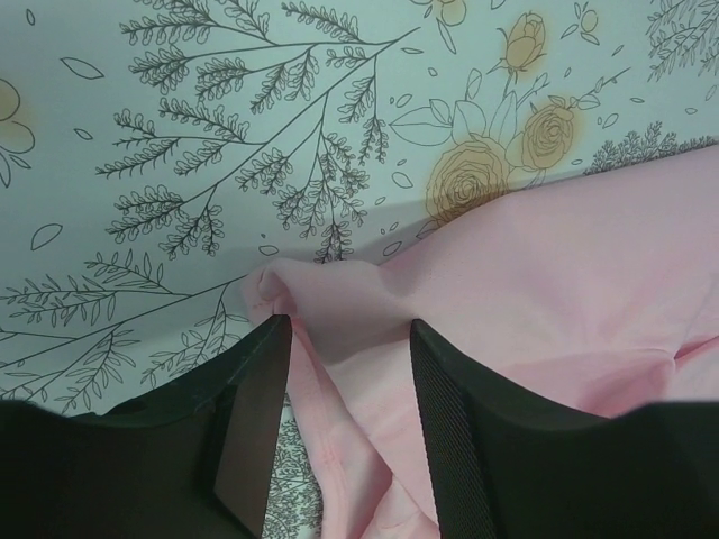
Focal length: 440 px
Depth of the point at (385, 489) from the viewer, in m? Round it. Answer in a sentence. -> The distance from the camera to the point at (385, 489) is 0.23 m.
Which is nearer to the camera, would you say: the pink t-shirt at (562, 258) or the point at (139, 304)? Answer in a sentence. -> Comparing the pink t-shirt at (562, 258) and the point at (139, 304), the smaller distance from the camera belongs to the point at (139, 304).
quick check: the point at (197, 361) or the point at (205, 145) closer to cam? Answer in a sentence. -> Of the point at (197, 361) and the point at (205, 145), the camera is closer to the point at (205, 145).
